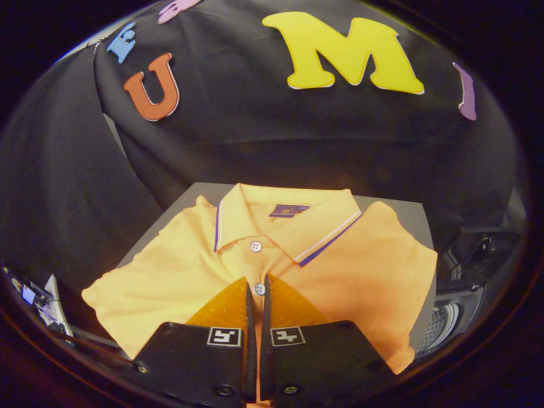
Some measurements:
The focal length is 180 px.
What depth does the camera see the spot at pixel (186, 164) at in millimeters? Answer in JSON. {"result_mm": 682}
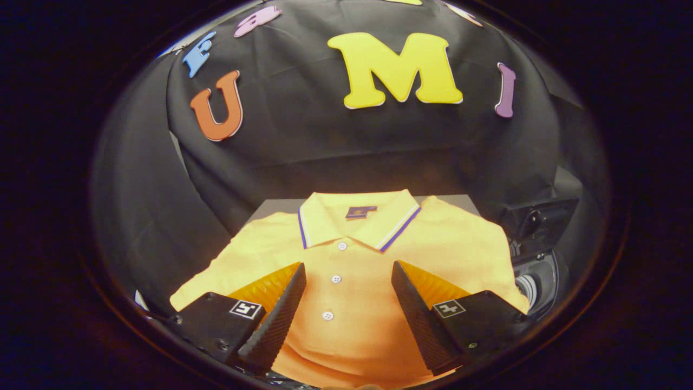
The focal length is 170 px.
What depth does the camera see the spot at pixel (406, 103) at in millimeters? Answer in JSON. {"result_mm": 413}
